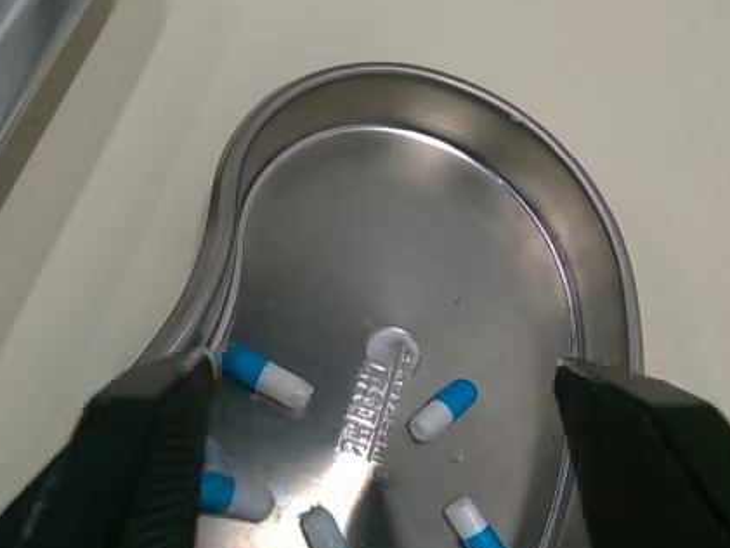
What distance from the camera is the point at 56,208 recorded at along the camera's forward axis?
0.17m

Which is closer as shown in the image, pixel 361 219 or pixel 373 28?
pixel 361 219

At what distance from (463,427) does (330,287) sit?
5.0 centimetres

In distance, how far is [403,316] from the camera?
179 mm

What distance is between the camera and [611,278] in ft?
0.60

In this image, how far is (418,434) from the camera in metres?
0.17

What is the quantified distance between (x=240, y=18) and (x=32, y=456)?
0.14 metres

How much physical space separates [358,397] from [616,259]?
0.259ft

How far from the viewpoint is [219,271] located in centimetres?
15.1

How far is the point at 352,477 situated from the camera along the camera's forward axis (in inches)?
6.20

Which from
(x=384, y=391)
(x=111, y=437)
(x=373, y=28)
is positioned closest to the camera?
(x=111, y=437)

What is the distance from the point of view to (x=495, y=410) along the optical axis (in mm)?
175

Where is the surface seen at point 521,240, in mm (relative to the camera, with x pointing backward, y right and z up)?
(-196, 44, 9)

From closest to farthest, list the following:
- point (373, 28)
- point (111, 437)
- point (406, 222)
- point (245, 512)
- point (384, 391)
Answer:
point (111, 437), point (245, 512), point (384, 391), point (406, 222), point (373, 28)

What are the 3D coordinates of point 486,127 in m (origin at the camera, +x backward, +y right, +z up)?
(-0.196, 0.034, 0.041)

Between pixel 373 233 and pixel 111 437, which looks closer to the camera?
pixel 111 437

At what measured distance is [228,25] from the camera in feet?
0.68

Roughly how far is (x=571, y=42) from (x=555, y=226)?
0.282 ft

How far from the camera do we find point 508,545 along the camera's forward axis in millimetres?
161

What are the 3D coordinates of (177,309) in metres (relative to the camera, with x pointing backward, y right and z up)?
(-0.144, -0.041, -0.008)

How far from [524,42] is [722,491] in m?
0.20

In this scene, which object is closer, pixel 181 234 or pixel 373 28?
pixel 181 234

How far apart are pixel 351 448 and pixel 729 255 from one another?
139 mm
